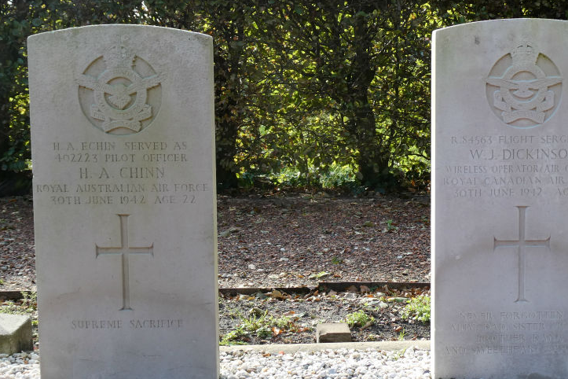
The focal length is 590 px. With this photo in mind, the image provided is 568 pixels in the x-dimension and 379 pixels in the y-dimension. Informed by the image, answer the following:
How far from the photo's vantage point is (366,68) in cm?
774

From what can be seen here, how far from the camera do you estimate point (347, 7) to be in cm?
757

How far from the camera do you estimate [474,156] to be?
3.10 meters

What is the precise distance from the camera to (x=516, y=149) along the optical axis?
3.09 m

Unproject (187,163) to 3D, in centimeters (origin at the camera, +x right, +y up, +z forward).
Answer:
(-50, 14, 314)

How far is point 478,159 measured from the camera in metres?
3.10

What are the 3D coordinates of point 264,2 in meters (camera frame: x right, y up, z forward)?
(-0.25, 2.38, 7.60)

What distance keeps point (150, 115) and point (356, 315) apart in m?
2.22

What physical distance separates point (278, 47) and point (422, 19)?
1.88 m

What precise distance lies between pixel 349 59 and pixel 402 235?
2.59 m

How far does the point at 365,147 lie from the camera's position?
7900 millimetres

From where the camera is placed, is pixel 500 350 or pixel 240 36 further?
pixel 240 36

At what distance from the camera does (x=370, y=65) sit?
773 centimetres

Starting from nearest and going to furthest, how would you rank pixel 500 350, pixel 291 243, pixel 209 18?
pixel 500 350, pixel 291 243, pixel 209 18

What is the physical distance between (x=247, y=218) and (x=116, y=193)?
400 centimetres

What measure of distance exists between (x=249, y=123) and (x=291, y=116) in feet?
1.88

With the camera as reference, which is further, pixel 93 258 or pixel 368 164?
pixel 368 164

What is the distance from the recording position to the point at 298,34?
765 centimetres

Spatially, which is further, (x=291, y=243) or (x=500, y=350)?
(x=291, y=243)

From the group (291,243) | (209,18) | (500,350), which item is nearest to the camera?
(500,350)

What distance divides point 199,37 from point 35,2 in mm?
5414

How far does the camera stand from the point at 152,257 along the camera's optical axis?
323cm

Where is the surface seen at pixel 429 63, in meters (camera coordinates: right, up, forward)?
(1.91, 1.65, 7.68)
